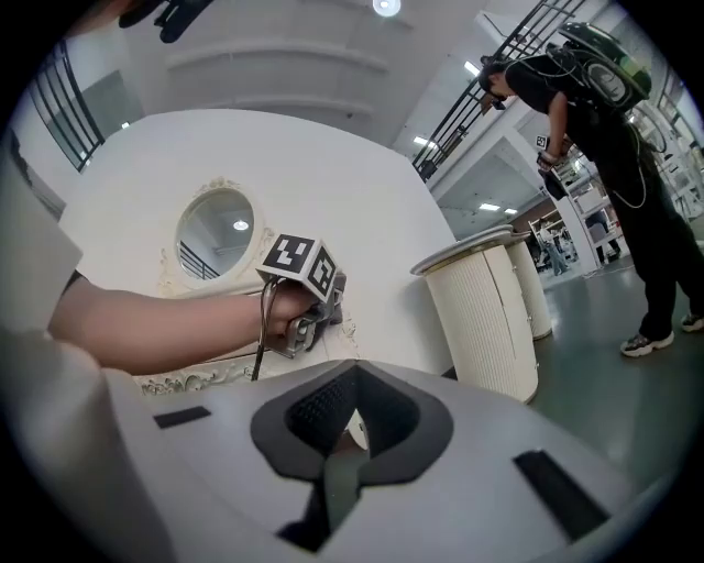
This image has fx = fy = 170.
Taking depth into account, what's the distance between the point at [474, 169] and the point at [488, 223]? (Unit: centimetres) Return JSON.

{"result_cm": 310}

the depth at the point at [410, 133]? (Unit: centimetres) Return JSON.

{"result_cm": 357}

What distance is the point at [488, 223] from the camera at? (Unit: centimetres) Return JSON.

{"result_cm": 454}

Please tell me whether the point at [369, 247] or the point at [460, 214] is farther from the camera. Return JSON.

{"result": "point at [460, 214]"}

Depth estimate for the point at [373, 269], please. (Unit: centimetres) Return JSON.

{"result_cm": 94}

